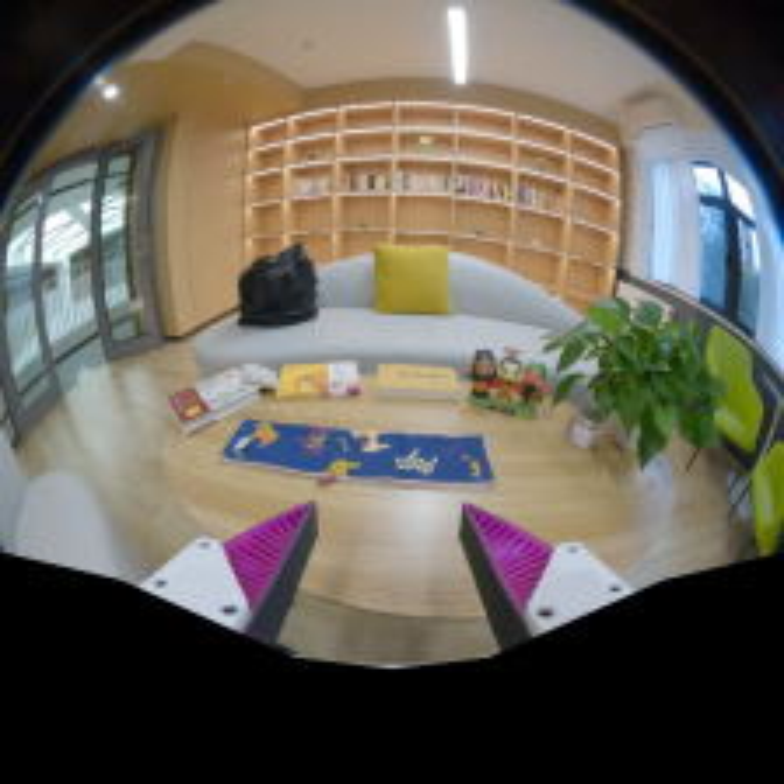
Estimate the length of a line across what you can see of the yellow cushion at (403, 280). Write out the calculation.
True span ~ 35.9 cm
Edge pixels: (376, 280), (446, 280)
Span in the image = 446 - 376 = 70 px
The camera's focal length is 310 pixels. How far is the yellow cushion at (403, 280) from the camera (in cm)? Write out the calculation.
Depth = focal length * true span / span in the image = 310 * 35.9 / 70 = 159.0 cm
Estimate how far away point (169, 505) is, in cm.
86.7
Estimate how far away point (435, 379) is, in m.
0.757
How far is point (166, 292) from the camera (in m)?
1.953
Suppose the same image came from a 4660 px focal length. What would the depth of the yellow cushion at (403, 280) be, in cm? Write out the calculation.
Depth = focal length * true span / span in the image = 4660 * 35.9 / 70 = 2389.9 cm
